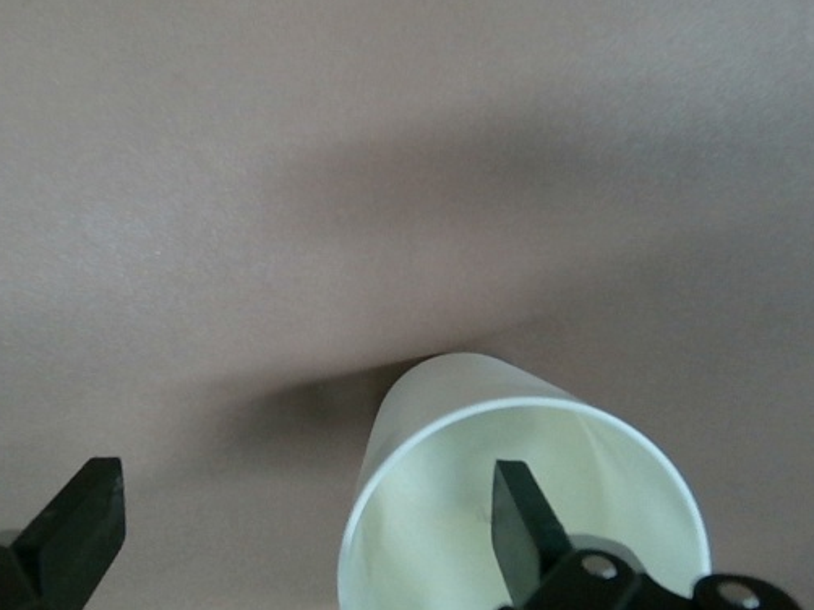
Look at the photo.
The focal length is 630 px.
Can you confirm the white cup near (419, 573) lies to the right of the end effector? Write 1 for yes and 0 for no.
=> 1
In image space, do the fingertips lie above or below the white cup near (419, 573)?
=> Above.
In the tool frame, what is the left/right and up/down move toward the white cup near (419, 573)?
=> Right by 0.031 metres / down by 0.028 metres.
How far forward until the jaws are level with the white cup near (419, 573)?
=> 0.010 metres.
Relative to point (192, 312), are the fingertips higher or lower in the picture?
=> Lower.
